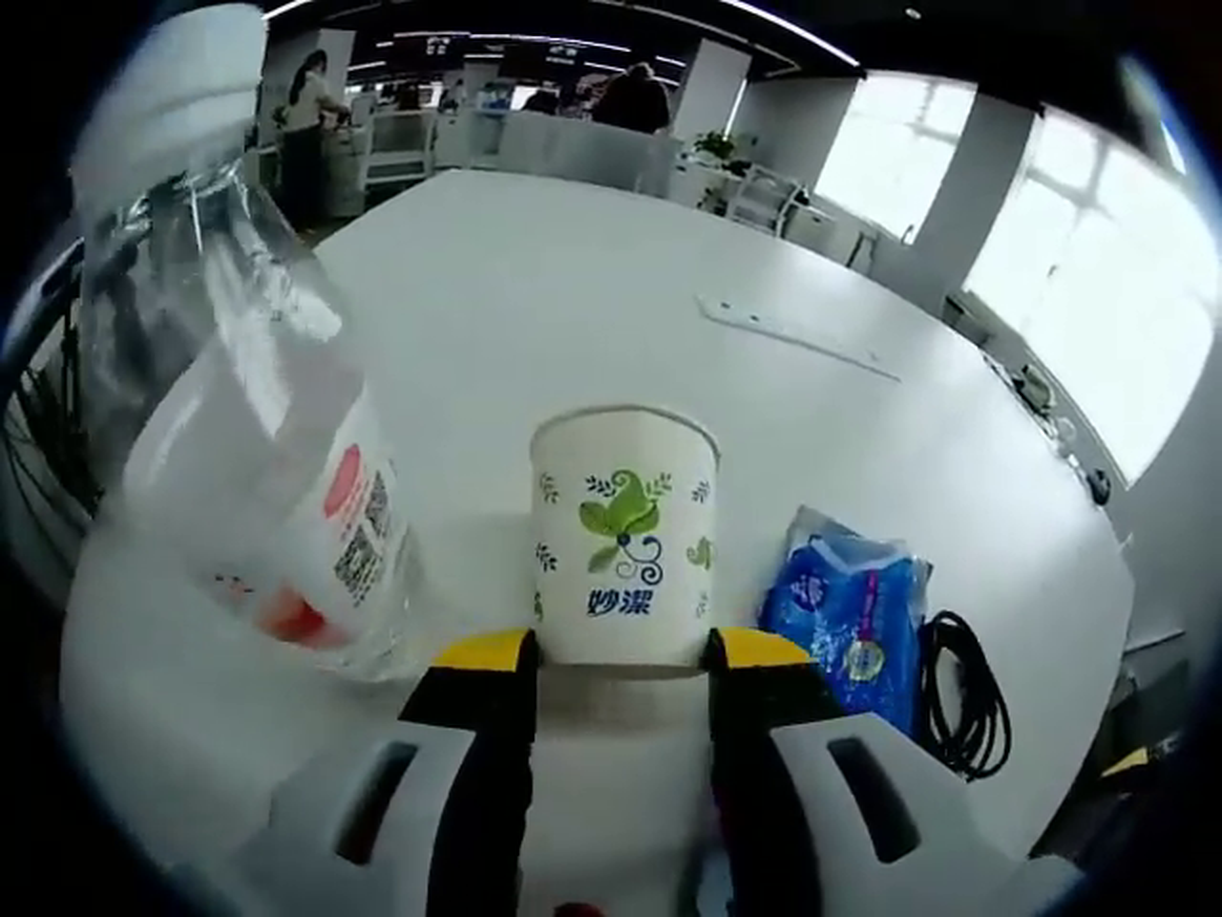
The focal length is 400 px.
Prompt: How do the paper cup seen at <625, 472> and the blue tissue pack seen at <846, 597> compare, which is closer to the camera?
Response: paper cup

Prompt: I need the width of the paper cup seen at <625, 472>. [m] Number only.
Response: 0.046

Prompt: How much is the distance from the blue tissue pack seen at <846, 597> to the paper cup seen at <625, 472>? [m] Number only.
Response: 0.127

